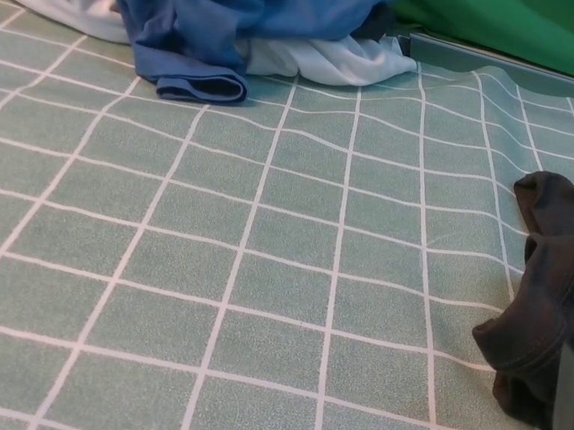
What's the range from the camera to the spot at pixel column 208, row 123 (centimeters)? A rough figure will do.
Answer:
42
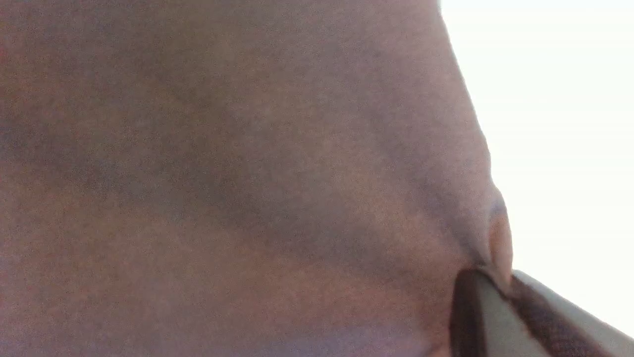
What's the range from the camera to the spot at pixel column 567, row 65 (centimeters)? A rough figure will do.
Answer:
17
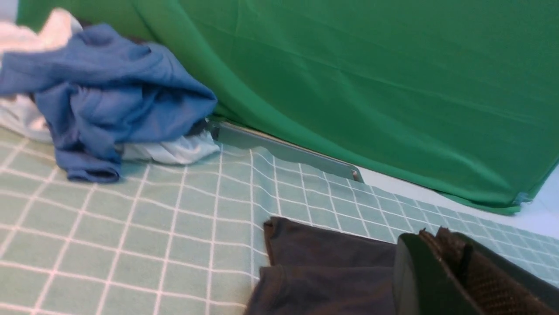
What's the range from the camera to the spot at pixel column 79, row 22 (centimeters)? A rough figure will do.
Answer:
60
